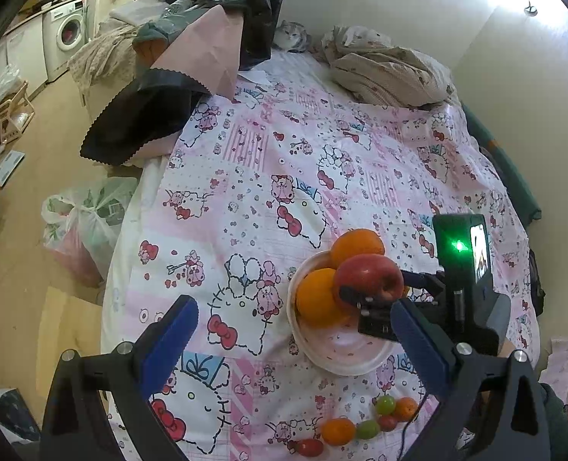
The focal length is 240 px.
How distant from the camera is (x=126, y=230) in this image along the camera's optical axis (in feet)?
0.972

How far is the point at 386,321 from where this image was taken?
16.5cm

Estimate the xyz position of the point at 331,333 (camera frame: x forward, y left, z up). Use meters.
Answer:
(0.318, -0.069, -0.152)

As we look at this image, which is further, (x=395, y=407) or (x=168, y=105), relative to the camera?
(x=168, y=105)

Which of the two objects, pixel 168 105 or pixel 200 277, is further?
pixel 168 105

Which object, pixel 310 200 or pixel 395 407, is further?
pixel 310 200

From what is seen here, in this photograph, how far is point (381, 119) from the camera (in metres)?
0.757

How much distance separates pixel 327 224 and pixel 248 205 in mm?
141

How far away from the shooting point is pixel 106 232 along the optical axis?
0.484 meters

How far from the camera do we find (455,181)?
631 mm

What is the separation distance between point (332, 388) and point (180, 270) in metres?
0.262

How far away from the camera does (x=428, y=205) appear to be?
54.7 centimetres

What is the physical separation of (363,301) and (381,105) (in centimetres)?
81.8

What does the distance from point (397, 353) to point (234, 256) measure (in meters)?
0.311

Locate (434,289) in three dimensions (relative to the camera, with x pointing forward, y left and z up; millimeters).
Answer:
(209, -161, -64)

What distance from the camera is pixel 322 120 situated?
0.606 m

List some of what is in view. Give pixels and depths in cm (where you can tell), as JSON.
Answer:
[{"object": "plastic bag", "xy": [82, 223]}, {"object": "white bowl", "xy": [341, 364], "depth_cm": 27.8}, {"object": "pink patterned bedsheet", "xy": [254, 170], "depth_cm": 42.4}]

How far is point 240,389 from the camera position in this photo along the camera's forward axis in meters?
0.231
